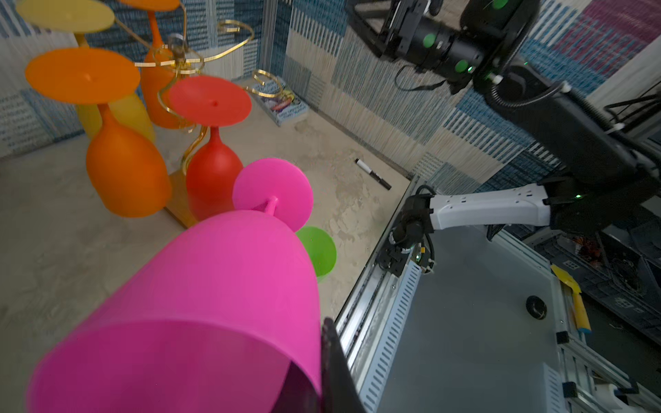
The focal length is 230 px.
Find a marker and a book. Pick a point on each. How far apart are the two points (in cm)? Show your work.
Marker: pixel (366, 168), depth ~ 77.3 cm
Book: pixel (285, 108), depth ~ 80.7 cm
Gap across the image ~ 33.8 cm
Depth gap = 80.7 - 77.3 = 3.4 cm
Distance = sqrt(gap across the image**2 + depth gap**2) = sqrt(33.8**2 + 3.4**2) = 34.0 cm
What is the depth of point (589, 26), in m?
0.469
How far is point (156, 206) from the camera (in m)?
0.312
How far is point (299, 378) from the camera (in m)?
0.065
